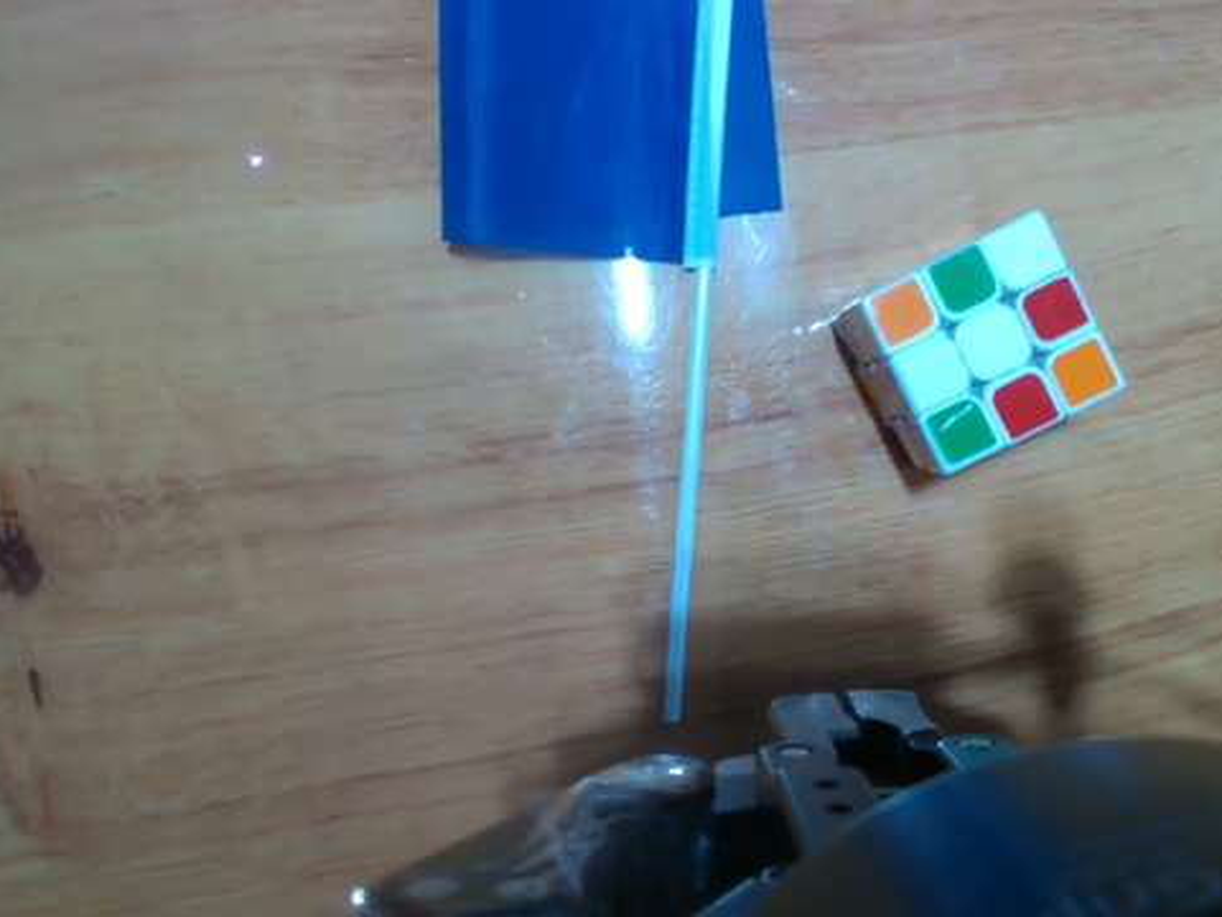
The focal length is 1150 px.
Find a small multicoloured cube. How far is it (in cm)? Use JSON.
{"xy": [976, 342], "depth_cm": 31.7}
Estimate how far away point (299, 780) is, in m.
0.384
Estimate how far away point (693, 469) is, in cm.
37.5
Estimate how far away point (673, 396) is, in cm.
37.5
